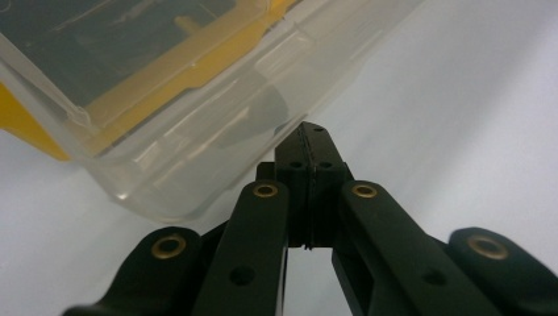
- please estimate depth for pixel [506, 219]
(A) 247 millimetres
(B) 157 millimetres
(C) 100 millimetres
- B
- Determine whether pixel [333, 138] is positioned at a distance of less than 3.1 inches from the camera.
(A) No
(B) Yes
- A
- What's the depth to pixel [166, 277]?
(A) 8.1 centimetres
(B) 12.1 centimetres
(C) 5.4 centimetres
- C
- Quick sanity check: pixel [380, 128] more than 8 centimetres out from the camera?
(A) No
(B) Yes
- B
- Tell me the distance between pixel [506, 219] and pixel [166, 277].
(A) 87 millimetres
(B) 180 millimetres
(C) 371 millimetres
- B
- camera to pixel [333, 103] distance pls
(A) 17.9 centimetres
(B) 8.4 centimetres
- A
